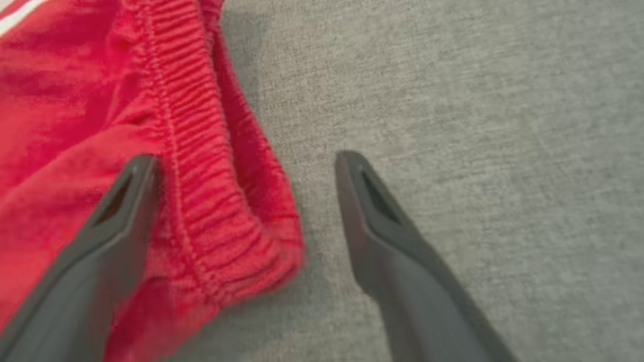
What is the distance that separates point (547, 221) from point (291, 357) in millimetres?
64

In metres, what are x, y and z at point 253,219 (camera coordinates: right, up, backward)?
(-0.016, -0.009, -0.106)

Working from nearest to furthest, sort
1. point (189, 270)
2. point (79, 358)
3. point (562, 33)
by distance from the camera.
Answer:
point (79, 358) → point (189, 270) → point (562, 33)

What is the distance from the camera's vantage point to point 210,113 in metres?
0.11

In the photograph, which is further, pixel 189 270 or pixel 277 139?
pixel 277 139

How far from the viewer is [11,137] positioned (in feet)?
0.40

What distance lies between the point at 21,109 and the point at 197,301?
0.09m

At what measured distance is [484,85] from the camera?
0.407ft

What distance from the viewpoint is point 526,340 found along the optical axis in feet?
0.34

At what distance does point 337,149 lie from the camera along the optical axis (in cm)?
12.3

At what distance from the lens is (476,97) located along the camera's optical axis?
0.403 ft

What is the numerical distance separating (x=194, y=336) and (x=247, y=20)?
0.333 ft

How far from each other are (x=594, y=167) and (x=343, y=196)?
0.187ft

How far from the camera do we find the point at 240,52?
14.2 centimetres

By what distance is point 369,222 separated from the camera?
91mm

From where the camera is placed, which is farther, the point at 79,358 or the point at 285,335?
the point at 285,335

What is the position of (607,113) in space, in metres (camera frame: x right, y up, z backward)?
(0.066, 0.016, -0.117)

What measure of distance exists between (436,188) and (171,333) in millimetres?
72

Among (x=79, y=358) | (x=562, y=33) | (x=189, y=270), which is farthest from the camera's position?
(x=562, y=33)

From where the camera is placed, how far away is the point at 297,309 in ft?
0.36

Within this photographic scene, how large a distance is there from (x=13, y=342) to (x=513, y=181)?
106 mm

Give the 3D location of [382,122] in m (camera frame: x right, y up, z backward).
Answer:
(0.016, 0.016, -0.124)

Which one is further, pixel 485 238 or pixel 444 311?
pixel 485 238
